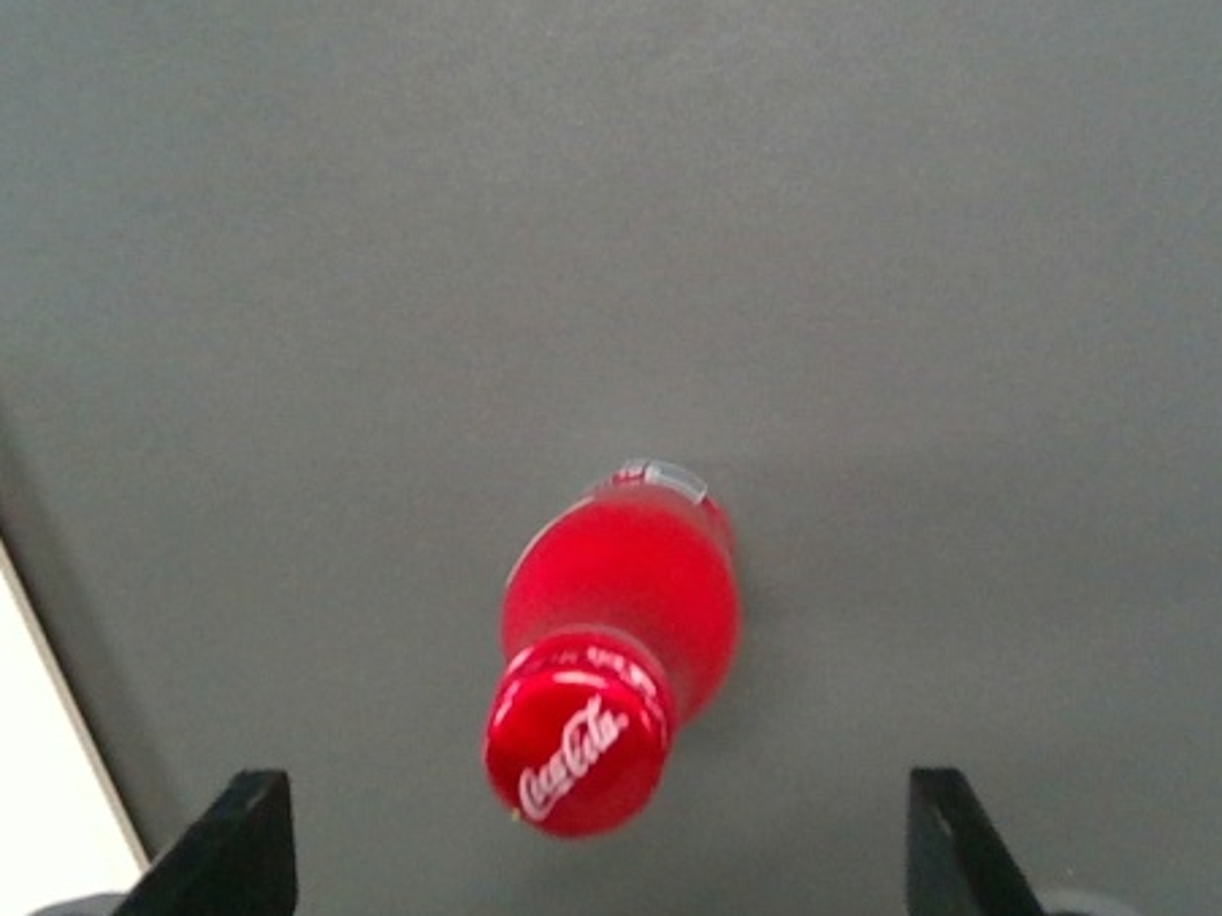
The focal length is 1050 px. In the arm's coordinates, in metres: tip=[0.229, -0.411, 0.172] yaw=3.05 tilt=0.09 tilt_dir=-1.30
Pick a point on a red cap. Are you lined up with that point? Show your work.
Red cap: at (578, 727)
Going straight down, the gripper lands at: (589, 788)
Error right in the picture ≈ -0.001 m
Error up in the picture ≈ 0.011 m
Picture right, in the arm's axes = (cos(yaw), sin(yaw)) = (cos(3.05), sin(3.05)) = (-0.996, 0.091)
Picture up, in the arm's axes = (-sin(yaw), cos(yaw)) = (-0.091, -0.996)
Move = error right * picture right + error up * picture up = -0.001 * (-0.996, 0.091) + 0.011 * (-0.091, -0.996) = (0.000, -0.011) m
Target = tip + move = (0.229, -0.411) + (0.000, -0.011) = (0.229, -0.422) m
Length of the move = sqrt(0.000^2 + (-0.011)^2) = 0.011 m
Lined up (within 0.02 m)? 0.011 < 0.02, so yes
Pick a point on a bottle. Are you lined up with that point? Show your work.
Bottle: at (621, 597)
Going straight down, the gripper lands at: (589, 788)
Error right in the picture ≈ 0.003 m
Error up in the picture ≈ 0.021 m
Picture right, in the arm's axes = (cos(yaw), sin(yaw)) = (cos(3.05), sin(3.05)) = (-0.996, 0.091)
Picture up, in the arm's axes = (-sin(yaw), cos(yaw)) = (-0.091, -0.996)
Move = error right * picture right + error up * picture up = 0.003 * (-0.996, 0.091) + 0.021 * (-0.091, -0.996) = (-0.005, -0.021) m
Target = tip + move = (0.229, -0.411) + (-0.005, -0.021) = (0.224, -0.432) m
Length of the move = sqrt((-0.005)^2 + (-0.021)^2) = 0.022 m
Lined up (within 0.02 m)? 0.022 >= 0.02, so no
